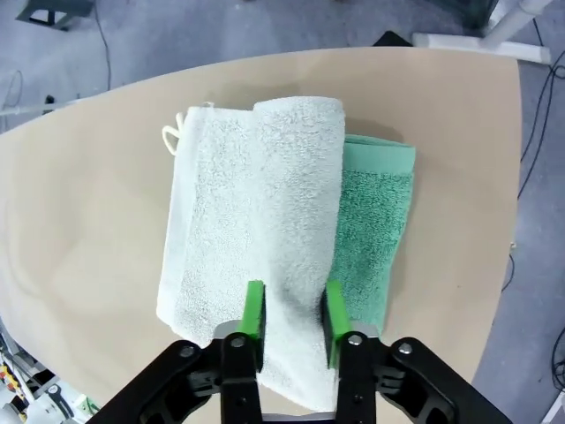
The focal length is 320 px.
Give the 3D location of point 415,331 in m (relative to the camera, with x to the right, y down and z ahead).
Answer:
(0.116, 0.102, 0.253)

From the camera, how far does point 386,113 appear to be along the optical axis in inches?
8.58

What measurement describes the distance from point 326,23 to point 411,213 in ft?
3.367

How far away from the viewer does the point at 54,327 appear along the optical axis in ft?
1.669

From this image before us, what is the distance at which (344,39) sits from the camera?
38.90 inches

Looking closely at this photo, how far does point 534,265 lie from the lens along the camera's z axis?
0.919 meters

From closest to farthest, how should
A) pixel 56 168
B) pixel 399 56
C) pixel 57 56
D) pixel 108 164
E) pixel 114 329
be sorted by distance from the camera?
pixel 399 56
pixel 108 164
pixel 56 168
pixel 114 329
pixel 57 56

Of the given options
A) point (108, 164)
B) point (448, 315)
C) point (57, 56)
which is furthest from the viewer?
point (57, 56)

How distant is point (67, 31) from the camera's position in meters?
1.459

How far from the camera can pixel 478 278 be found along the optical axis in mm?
223

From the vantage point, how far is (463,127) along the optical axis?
0.660 ft

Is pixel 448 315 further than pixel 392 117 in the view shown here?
Yes

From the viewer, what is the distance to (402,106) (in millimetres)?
213

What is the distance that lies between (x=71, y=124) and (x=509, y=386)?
1.760m

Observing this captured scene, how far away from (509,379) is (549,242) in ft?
2.200

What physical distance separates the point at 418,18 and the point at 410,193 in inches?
39.77

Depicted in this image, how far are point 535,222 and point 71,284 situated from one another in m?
1.320

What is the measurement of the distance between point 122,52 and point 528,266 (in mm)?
2048

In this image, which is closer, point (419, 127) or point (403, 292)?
point (419, 127)

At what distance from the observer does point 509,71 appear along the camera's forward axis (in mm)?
178

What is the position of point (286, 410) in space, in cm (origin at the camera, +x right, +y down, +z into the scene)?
(0.4, 22.9, 32.9)

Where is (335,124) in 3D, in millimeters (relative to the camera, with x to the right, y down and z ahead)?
(24, -41, 140)

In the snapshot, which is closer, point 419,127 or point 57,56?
point 419,127
